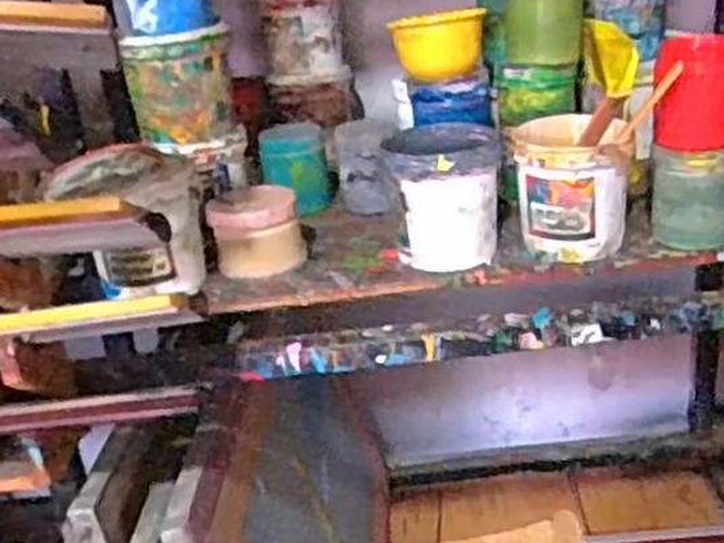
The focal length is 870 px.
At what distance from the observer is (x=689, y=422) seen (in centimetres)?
154.1

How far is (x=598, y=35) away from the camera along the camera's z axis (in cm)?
96.0

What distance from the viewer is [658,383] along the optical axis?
157.8cm

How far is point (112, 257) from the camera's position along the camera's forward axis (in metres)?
0.882

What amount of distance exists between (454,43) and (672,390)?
35.84 inches

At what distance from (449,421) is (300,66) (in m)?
0.737

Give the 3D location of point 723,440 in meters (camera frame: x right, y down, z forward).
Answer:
(0.634, 0.296, 1.485)

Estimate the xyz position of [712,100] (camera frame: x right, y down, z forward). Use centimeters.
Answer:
(34.7, -16.9, 83.7)

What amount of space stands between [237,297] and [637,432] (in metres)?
0.997

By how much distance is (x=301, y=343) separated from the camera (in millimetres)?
810

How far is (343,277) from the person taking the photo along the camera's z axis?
0.911 metres

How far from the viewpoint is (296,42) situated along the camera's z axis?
1.191 meters

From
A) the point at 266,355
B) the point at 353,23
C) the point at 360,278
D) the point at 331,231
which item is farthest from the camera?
the point at 353,23

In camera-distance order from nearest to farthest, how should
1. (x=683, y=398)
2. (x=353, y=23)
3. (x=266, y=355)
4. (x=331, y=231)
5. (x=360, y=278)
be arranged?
(x=266, y=355) → (x=360, y=278) → (x=331, y=231) → (x=353, y=23) → (x=683, y=398)

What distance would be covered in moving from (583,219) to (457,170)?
134mm

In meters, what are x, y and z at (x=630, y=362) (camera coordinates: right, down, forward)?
(0.505, 0.171, 1.601)

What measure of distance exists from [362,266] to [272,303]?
115mm

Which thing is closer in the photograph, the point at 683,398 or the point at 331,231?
the point at 331,231

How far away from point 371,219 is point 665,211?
0.345 m

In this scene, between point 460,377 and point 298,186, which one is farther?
point 460,377

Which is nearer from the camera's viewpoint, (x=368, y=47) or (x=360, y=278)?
(x=360, y=278)

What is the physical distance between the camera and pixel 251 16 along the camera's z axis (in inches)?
51.40

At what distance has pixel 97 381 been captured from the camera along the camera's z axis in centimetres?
82.9
